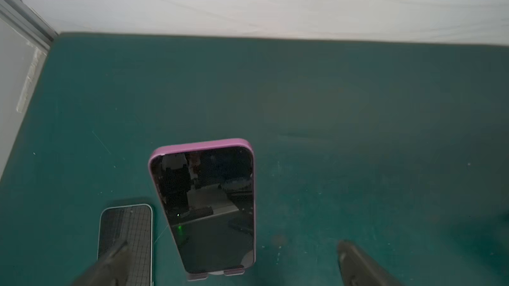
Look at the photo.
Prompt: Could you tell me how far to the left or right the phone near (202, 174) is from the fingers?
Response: left by 0.020 metres

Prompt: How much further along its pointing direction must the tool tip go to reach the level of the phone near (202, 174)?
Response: approx. 0.060 metres

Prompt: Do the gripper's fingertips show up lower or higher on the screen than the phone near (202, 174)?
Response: lower

